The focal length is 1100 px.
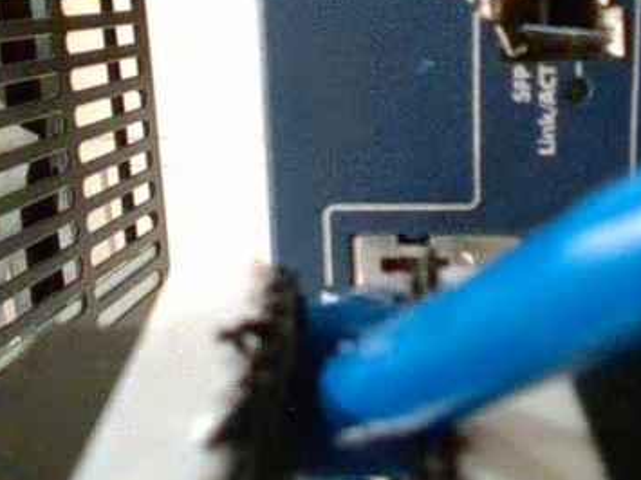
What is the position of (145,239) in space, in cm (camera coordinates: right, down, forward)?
(-7.9, 0.0, 50.5)

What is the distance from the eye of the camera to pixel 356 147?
11.3 centimetres

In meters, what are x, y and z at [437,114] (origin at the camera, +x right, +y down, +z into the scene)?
(0.012, -0.013, 0.110)

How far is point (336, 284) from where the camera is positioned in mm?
117

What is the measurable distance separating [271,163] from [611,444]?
53 mm

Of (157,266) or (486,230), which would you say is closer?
(486,230)

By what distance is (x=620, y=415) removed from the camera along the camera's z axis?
0.254ft

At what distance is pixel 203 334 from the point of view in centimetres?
8.9

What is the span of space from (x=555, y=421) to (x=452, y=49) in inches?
1.76

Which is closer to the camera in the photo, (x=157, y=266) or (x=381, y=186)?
(x=381, y=186)

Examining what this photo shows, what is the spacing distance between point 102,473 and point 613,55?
6.3 cm

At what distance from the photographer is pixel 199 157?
21.10 inches

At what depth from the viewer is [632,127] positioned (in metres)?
0.107

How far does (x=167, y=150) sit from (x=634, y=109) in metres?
0.442

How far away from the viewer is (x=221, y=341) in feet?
0.287

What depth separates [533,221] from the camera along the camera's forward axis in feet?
0.365

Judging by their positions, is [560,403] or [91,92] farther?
[91,92]

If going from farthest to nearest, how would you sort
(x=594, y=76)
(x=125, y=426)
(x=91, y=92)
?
(x=91, y=92)
(x=594, y=76)
(x=125, y=426)

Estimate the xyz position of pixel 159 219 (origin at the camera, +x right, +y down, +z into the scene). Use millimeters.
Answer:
(-75, -10, 523)

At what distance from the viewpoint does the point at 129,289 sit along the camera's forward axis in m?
0.485

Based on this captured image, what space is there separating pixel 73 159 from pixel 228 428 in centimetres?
36.2

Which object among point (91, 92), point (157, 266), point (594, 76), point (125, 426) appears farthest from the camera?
point (157, 266)

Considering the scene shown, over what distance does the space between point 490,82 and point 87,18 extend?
1.183 ft
